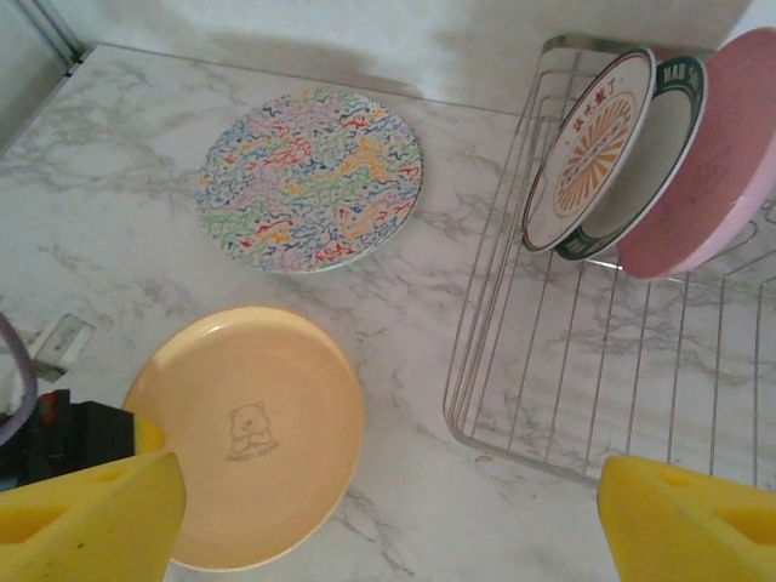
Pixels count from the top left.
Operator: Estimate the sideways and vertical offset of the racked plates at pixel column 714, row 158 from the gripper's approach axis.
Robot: right by 0.215 metres; up by 0.023 metres
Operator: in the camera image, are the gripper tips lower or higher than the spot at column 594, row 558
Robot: higher
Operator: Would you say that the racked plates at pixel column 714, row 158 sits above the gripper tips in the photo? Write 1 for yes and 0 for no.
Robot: 1
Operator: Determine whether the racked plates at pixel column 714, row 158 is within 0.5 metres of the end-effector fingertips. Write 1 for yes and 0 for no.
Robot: 1
